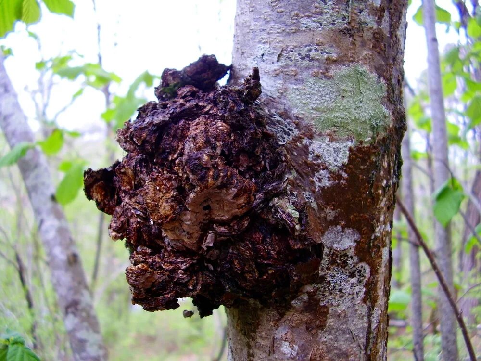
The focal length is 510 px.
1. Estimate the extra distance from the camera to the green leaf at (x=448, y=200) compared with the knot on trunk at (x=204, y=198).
approximately 34.5 cm
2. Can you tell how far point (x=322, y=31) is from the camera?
approximately 47.7 cm
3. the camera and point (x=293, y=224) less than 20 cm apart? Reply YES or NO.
NO
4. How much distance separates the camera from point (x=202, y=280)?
approximately 45.4 cm
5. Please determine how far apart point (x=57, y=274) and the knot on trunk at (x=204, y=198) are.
approximately 62.9 cm
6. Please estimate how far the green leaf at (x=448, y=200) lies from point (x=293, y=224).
approximately 44.8 cm
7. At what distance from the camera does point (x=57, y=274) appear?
approximately 96.2 cm
